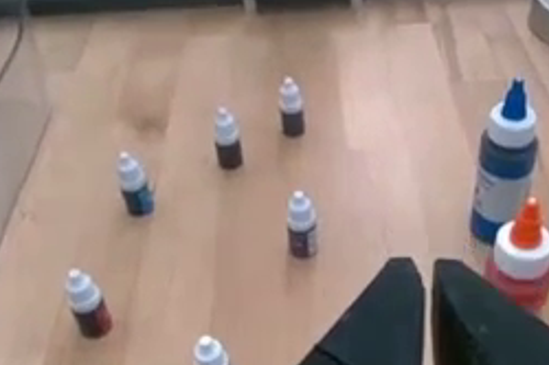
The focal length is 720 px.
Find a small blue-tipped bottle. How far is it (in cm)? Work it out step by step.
Pixel: (512, 128)
Edge pixels: (480, 158), (534, 165)
Apparent size = sqrt((534 - 480)^2 + (165 - 158)^2) = 54 px
Actual size ≈ 3.3 cm
Depth = focal length * actual size / apparent size = 720 * 3.3 / 54 = 44.0 cm
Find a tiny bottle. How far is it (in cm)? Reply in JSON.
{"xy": [209, 355], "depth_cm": 36.6}
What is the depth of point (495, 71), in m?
0.63
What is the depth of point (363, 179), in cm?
52.6
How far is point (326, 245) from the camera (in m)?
0.48
